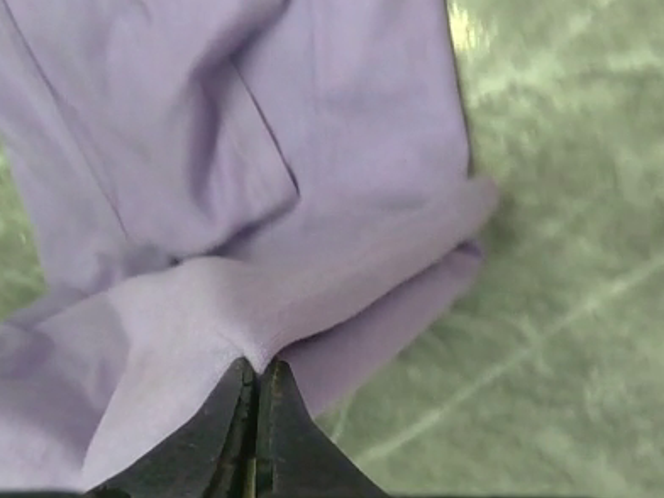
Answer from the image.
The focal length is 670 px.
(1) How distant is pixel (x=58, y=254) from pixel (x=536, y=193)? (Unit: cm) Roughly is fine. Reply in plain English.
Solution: About 27 cm apart.
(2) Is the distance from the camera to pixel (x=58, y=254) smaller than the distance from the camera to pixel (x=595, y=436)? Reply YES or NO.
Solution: NO.
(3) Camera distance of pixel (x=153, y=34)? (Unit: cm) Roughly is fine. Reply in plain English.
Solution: 36 cm or so.
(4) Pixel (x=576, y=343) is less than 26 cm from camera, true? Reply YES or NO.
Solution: NO.
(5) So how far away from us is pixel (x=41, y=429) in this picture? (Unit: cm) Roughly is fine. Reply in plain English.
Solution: Close to 22 cm.
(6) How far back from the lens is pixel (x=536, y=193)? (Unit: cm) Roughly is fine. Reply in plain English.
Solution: Approximately 32 cm.
